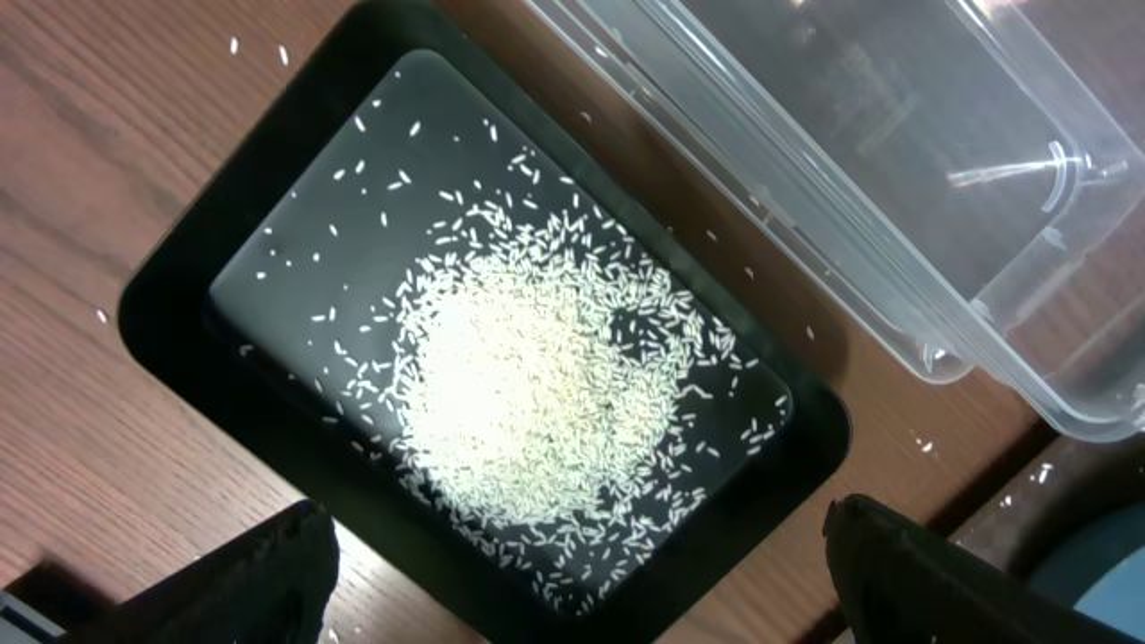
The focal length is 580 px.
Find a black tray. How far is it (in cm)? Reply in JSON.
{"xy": [185, 338], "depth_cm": 26.2}
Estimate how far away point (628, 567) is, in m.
0.300
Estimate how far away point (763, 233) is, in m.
0.271
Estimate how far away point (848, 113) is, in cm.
25.9
